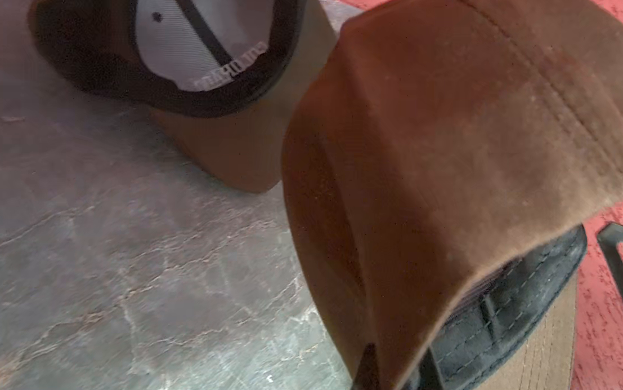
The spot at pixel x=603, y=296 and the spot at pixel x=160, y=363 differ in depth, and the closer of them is the spot at pixel x=160, y=363.
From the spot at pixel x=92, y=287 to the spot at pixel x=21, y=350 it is 4.1 centimetres.
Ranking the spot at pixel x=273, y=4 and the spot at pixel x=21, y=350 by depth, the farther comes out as the spot at pixel x=273, y=4.
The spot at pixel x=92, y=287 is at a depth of 28.4 centimetres.
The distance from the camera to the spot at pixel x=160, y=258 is 31.3 centimetres.
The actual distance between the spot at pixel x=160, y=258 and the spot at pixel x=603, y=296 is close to 74.4 centimetres.
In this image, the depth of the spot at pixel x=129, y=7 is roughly 33.6 centimetres.
